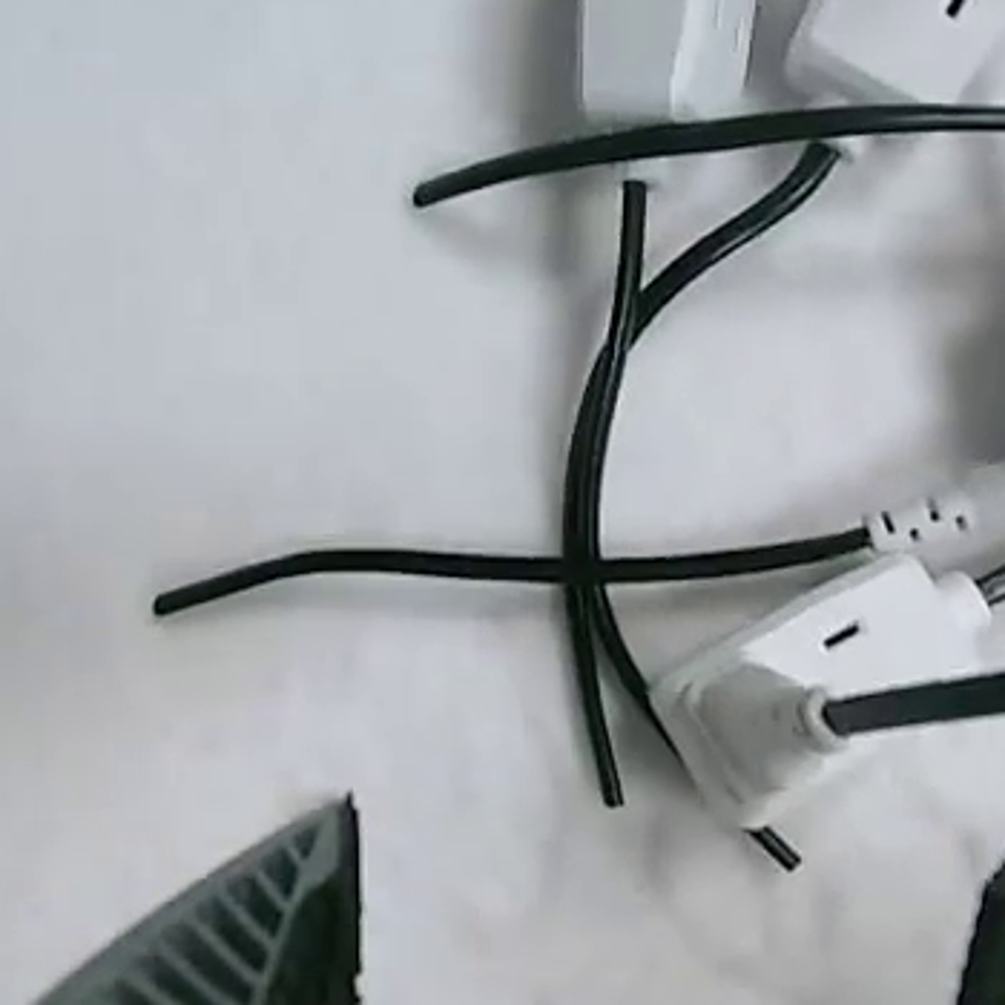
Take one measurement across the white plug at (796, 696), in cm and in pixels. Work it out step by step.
Real size ~ 5.6 cm
Endpoints: (688, 768), (968, 582)
Size in pixels = sqrt((968 - 688)**2 + (768 - 582)**2) = 336 px
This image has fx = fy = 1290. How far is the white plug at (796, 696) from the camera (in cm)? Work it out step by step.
Depth = focal length * real size / size in pixels = 1290 * 5.6 / 336 = 21.5 cm
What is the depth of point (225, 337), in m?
0.23
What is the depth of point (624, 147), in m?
0.21
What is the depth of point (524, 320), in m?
0.23
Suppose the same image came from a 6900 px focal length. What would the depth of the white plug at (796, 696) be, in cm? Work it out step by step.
Depth = focal length * real size / size in pixels = 6900 * 5.6 / 336 = 115.0 cm
